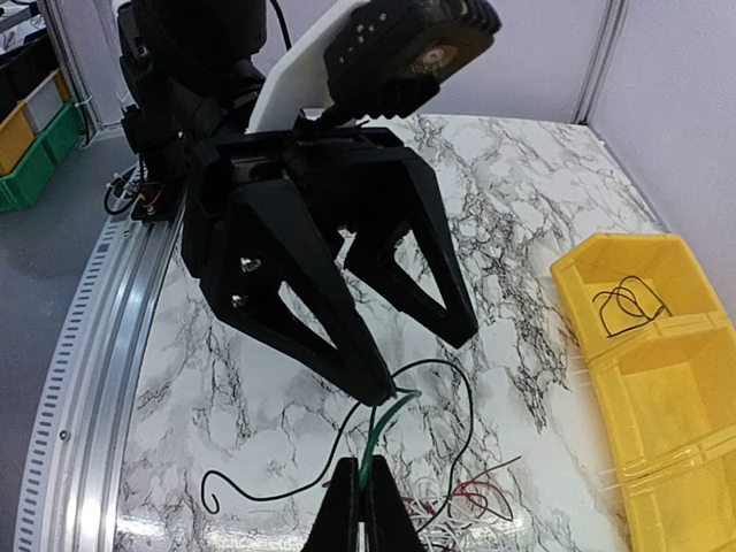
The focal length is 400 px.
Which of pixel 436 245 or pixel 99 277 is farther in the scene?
pixel 99 277

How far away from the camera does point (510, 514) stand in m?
0.271

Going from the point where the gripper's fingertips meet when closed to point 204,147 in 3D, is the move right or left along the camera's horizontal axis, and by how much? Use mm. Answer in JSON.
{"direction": "left", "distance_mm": 54}

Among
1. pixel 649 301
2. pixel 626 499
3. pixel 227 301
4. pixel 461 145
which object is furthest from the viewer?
pixel 461 145

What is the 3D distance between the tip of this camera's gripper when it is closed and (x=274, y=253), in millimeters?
70

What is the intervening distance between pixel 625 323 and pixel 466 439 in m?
0.237

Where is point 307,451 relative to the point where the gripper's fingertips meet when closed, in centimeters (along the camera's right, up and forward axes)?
(-4.4, -9.9, 21.6)

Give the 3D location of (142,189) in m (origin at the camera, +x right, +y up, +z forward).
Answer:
(-0.306, 0.118, 0.496)

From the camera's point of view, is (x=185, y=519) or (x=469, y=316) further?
(x=185, y=519)

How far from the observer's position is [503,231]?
1.552 feet

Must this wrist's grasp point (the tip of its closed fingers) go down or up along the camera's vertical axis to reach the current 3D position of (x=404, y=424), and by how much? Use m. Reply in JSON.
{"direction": "down", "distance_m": 0.080}

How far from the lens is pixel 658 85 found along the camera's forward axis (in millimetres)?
476

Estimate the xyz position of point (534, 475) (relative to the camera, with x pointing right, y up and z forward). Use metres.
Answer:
(0.152, -0.176, 0.290)

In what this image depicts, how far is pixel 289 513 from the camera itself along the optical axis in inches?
10.84

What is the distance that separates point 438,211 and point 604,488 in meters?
0.313

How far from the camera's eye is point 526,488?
0.284 meters

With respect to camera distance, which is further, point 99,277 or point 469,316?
point 99,277

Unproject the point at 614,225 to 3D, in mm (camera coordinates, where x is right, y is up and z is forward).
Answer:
(369, 67, 487)

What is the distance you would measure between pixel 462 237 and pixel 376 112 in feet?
1.191

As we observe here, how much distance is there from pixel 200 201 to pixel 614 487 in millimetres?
393

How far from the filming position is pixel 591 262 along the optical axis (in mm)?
389

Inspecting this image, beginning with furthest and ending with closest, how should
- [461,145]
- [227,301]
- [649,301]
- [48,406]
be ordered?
1. [461,145]
2. [649,301]
3. [48,406]
4. [227,301]

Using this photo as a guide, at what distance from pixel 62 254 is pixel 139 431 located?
310mm

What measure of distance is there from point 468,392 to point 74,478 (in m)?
0.387

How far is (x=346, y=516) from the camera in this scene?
0.218ft

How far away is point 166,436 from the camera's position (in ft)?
1.018

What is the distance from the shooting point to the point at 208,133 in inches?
6.49
